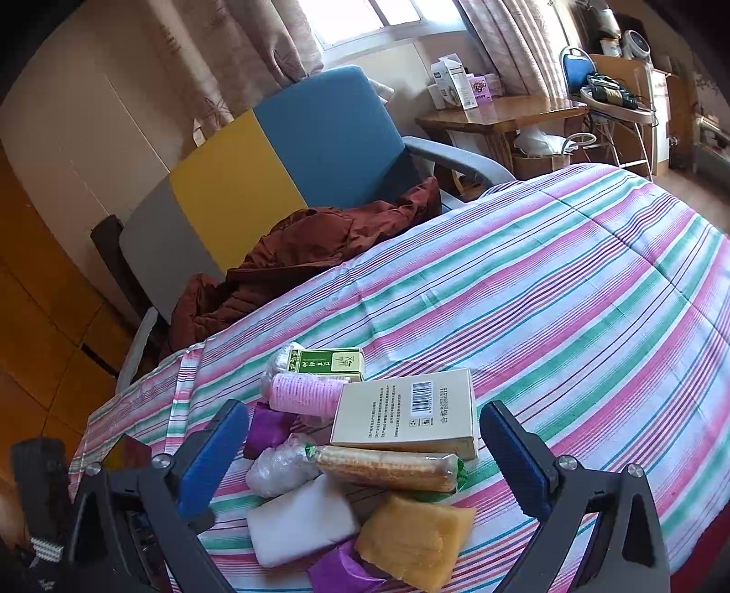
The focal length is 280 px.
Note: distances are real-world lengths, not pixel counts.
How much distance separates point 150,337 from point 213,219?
0.618 meters

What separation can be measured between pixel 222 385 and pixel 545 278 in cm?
42.5

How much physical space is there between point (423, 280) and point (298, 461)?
0.237 m

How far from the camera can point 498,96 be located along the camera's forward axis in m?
0.853

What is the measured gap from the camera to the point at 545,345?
8.23 inches

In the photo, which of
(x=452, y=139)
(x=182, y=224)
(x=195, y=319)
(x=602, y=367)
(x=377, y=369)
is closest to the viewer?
(x=602, y=367)

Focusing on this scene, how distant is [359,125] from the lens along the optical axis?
0.731 metres

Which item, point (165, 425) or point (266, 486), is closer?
point (266, 486)

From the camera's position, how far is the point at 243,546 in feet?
0.602

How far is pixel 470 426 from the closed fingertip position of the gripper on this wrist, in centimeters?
7.2

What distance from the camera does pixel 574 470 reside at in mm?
56

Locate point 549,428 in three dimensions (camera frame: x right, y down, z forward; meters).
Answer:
(0.139, 0.081, 0.165)

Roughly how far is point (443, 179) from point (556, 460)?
1.316m

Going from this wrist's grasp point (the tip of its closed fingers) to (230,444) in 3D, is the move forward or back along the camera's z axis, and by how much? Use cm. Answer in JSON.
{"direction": "back", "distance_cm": 3.9}

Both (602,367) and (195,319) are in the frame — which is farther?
(195,319)

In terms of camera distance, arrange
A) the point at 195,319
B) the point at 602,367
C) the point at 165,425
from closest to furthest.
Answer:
the point at 602,367, the point at 165,425, the point at 195,319

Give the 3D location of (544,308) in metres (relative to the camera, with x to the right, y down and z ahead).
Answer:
(0.174, -0.010, 0.231)

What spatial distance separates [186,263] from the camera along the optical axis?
2.842ft

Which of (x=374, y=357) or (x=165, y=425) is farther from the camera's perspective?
(x=165, y=425)

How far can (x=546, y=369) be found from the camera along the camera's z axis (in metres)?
0.195

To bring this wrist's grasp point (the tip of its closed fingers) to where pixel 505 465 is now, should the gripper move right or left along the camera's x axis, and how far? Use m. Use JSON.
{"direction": "right", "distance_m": 0.049}

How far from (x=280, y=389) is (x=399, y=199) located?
0.467 meters

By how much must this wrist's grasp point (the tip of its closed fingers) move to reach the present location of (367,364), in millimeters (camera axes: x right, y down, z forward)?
(3, 9, 153)

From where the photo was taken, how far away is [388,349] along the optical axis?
0.283 metres

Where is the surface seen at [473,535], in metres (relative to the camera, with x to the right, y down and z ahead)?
(0.075, 0.148, 0.139)

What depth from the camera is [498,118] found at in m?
0.604

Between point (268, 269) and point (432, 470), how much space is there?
0.452m
